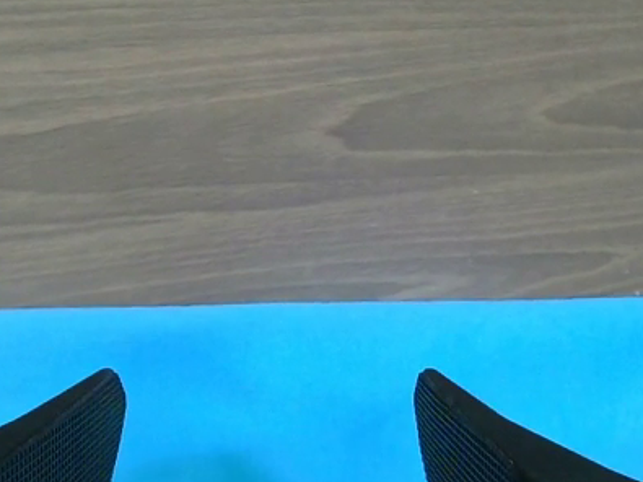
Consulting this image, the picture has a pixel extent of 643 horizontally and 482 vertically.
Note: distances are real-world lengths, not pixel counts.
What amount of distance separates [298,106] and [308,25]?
0.042 m

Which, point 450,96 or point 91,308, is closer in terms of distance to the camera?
point 91,308

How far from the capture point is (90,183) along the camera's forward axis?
24.2 cm

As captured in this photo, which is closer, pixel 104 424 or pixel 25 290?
pixel 104 424

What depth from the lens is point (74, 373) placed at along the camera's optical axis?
8.54 inches

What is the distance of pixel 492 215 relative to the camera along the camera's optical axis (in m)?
0.286

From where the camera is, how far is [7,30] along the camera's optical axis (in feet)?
0.835

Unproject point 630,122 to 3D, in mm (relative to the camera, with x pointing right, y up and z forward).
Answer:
(152, 57, 326)

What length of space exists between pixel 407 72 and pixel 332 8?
0.044 meters

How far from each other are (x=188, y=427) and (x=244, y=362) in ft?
0.104

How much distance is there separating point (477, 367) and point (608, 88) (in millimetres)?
165

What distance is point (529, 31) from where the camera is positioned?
328 mm

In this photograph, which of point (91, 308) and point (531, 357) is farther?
point (531, 357)

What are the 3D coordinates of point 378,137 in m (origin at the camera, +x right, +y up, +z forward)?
(0.024, 0.044, 0.284)

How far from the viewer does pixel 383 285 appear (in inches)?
10.26

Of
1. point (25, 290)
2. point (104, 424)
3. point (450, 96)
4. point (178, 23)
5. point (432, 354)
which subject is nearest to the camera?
point (104, 424)

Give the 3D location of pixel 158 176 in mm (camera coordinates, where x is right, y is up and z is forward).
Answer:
(-64, 25, 251)

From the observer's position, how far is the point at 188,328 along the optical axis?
0.764 feet

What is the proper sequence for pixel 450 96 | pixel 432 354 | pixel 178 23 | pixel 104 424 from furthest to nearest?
pixel 450 96
pixel 178 23
pixel 432 354
pixel 104 424

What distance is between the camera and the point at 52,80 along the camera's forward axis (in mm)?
252

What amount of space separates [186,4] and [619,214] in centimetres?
21.8

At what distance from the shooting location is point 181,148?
0.844 ft

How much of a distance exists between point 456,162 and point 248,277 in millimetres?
110
